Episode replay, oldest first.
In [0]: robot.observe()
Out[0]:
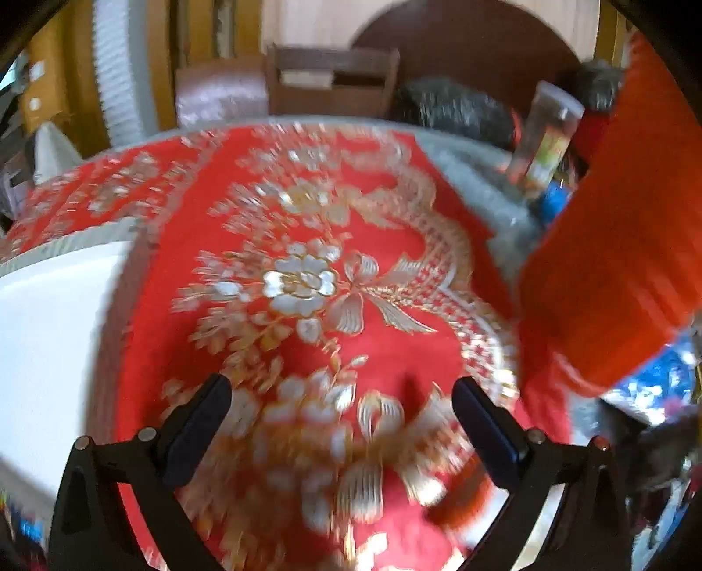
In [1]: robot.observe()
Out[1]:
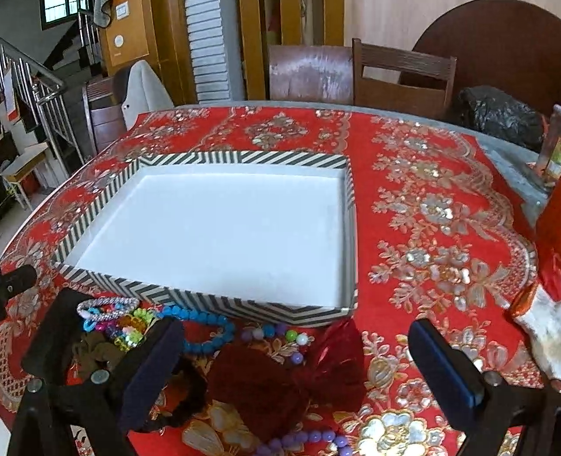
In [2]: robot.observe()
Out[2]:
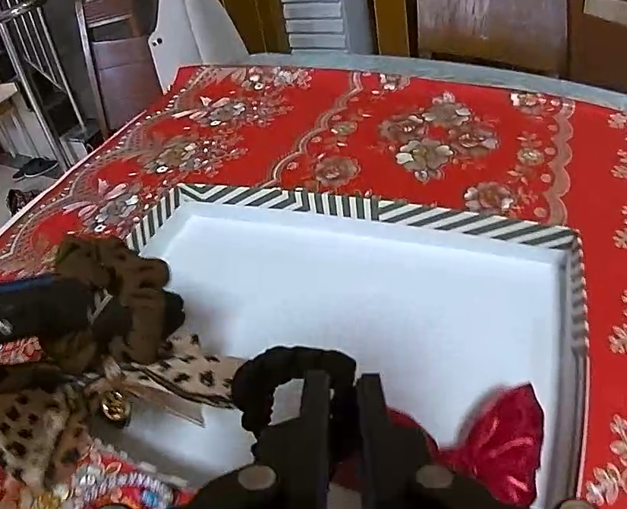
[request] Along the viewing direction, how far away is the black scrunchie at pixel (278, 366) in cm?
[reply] 14.1 cm
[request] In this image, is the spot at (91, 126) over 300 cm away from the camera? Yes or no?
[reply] no
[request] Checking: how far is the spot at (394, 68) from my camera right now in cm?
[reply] 60.5 cm
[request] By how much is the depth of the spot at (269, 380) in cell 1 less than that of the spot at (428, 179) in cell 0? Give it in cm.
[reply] 13.3 cm
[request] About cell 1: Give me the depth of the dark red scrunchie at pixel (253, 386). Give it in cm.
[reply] 15.1 cm
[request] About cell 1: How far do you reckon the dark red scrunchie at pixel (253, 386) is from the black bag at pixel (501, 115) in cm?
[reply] 90.4 cm
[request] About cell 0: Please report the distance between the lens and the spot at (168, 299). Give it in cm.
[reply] 16.3 cm
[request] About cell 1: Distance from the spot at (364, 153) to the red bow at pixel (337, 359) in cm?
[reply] 34.7 cm
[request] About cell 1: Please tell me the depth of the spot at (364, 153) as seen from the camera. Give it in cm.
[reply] 42.0 cm
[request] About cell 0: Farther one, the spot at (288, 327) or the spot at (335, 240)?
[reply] the spot at (335, 240)
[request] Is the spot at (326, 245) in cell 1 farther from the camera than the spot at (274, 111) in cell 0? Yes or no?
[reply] no
